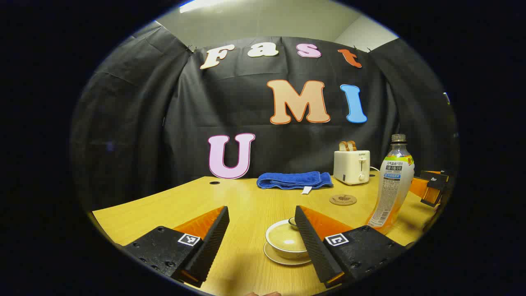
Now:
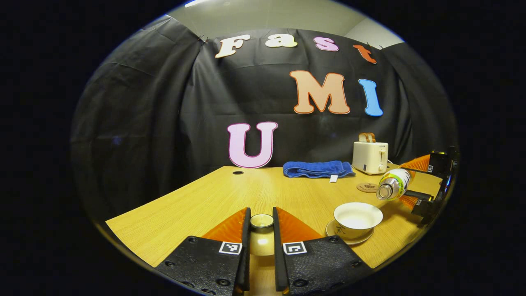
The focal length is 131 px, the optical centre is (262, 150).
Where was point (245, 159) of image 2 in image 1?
[224, 170]
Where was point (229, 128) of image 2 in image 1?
[210, 140]
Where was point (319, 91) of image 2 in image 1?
[296, 101]
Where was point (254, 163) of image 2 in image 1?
[232, 174]
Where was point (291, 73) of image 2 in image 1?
[268, 83]
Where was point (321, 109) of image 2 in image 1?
[299, 119]
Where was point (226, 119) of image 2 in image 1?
[207, 131]
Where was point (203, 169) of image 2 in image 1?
[185, 179]
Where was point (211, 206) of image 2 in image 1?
[176, 212]
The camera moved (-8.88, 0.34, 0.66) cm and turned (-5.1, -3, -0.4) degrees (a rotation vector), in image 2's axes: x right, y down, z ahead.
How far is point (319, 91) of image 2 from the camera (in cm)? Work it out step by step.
Same point in image 1: (296, 101)
Lens distortion: too large to triangulate
Estimated depth ≈ 63.9 cm
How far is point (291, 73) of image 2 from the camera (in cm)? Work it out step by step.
Same point in image 1: (268, 83)
Lens distortion: too large to triangulate
Estimated depth ≈ 64.9 cm
